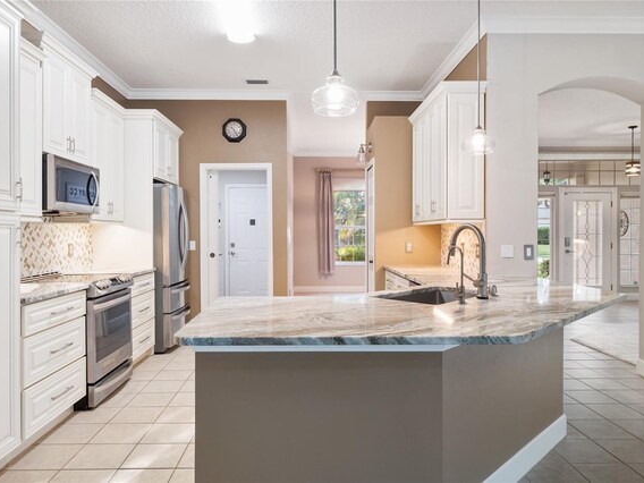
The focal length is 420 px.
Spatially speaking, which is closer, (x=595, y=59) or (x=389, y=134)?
(x=595, y=59)

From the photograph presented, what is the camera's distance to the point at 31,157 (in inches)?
104

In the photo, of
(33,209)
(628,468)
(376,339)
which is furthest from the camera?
(33,209)

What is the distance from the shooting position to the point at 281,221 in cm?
502

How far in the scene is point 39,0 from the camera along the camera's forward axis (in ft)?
10.0

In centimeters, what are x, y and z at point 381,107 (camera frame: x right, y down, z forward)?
(72, -162, 509)

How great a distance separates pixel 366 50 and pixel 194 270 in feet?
10.1

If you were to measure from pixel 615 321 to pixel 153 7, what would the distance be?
21.9 ft

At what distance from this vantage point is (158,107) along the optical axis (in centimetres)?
497

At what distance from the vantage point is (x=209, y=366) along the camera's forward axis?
1586 mm

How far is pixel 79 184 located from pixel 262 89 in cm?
245

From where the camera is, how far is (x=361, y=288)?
28.3 feet

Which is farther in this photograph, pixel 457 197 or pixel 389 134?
pixel 389 134

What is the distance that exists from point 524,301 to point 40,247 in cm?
346

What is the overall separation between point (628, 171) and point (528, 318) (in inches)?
249

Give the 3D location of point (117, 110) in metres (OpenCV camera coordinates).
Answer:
(-1.97, -1.26, 4.01)

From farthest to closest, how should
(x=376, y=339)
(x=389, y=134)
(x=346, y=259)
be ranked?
(x=346, y=259), (x=389, y=134), (x=376, y=339)

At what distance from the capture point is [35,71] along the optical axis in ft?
8.95

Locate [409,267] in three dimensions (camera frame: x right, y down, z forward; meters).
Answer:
(0.90, 0.26, 4.32)

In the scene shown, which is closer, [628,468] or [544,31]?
[628,468]

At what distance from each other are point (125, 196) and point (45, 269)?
1.08 meters

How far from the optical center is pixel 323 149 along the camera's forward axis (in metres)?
8.36

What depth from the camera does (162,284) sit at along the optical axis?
431 centimetres
